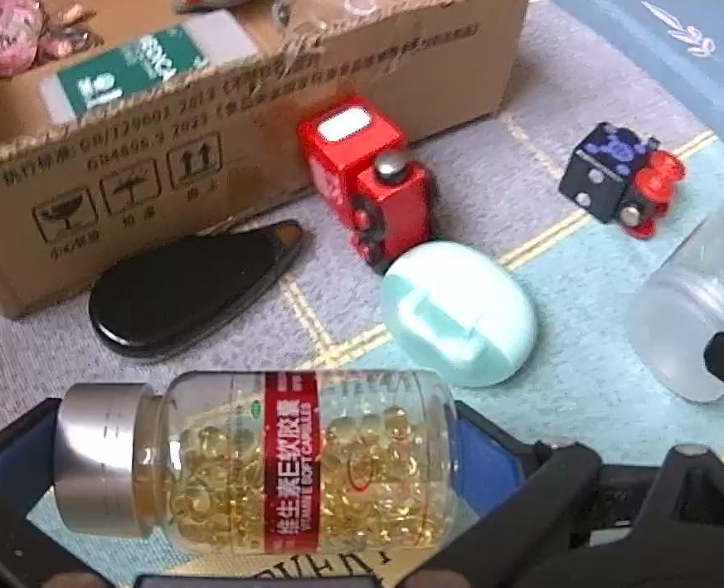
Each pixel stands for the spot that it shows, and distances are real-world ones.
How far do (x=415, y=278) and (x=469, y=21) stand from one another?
0.108 m

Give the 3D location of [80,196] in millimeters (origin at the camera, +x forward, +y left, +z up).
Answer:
(182, 90, 31)

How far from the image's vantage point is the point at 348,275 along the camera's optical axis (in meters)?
0.242

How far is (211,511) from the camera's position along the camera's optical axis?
0.117m

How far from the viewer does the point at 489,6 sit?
232 millimetres

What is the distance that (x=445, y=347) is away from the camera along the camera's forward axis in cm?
20.9

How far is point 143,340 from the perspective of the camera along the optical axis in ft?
0.657

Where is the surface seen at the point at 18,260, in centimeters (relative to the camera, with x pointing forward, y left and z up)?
(18.5, 11.5, 1.0)

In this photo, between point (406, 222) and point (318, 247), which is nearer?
point (406, 222)

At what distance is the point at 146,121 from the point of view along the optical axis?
17.5cm

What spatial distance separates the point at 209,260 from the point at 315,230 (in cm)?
5.0

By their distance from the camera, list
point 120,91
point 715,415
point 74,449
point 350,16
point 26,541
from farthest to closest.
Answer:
point 350,16 > point 715,415 > point 120,91 > point 74,449 > point 26,541

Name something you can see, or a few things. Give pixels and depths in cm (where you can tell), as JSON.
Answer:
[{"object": "red toy train", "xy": [366, 175], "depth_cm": 20.9}, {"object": "clear capsule bottle", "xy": [263, 462]}, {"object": "open cardboard box", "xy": [230, 151], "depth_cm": 21.0}, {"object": "mint oval case", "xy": [457, 312], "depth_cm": 21.1}, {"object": "black flat case", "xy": [189, 289], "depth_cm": 21.4}]

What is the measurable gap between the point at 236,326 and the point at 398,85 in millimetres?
114

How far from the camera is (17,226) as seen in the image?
6.85 inches

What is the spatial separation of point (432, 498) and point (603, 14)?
0.692 metres

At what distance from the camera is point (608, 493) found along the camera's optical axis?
9.1cm

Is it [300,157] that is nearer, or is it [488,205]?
[300,157]
